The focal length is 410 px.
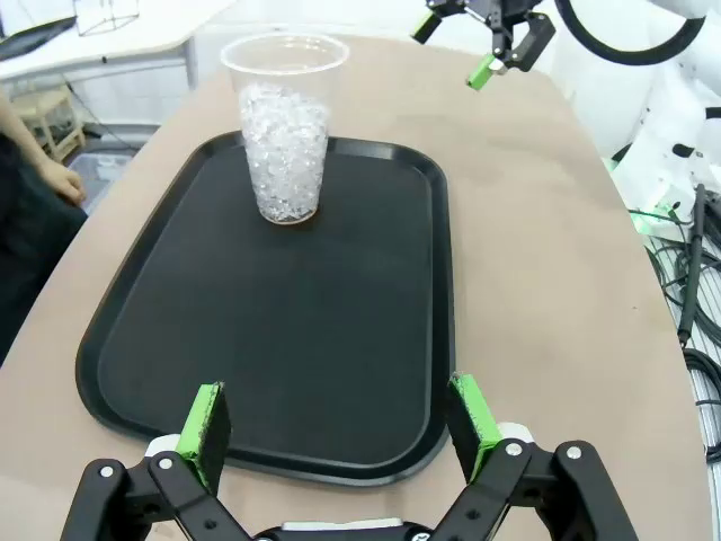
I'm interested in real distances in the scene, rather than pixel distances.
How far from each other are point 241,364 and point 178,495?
0.184 meters

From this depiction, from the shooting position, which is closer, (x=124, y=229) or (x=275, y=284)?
(x=275, y=284)

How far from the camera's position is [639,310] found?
0.317 m

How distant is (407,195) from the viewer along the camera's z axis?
378 millimetres

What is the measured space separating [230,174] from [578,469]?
0.379 metres

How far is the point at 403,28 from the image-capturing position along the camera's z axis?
1.416 meters

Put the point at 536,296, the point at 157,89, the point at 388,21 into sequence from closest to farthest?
the point at 536,296
the point at 388,21
the point at 157,89

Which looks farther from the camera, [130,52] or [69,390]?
[130,52]

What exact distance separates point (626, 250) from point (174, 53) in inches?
44.32

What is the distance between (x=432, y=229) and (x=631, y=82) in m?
1.674

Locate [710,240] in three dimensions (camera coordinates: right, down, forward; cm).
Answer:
(71.9, -7.2, 61.5)

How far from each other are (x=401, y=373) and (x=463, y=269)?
11.2 cm

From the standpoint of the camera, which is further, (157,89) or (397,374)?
(157,89)

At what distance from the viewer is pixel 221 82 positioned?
1.715 ft

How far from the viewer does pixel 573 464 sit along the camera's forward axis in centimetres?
8.2

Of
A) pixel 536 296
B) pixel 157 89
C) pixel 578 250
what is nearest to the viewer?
pixel 536 296

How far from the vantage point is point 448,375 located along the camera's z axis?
10.04 inches

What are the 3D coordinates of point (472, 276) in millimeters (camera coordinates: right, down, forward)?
(92, 1, 325)

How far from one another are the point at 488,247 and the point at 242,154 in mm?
262

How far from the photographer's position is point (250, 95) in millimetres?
253

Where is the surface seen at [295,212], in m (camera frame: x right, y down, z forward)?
(-0.053, -0.053, 0.334)

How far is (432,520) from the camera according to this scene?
0.205m

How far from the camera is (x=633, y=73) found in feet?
4.274
